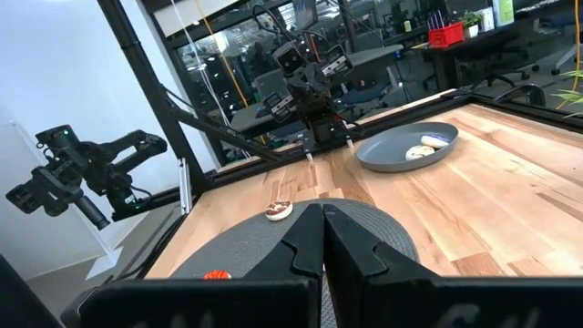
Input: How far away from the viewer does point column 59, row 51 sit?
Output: 2.54 m.
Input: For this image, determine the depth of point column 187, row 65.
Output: Depth: 3.75 m.
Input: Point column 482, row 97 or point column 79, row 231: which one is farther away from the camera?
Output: Farther: point column 79, row 231
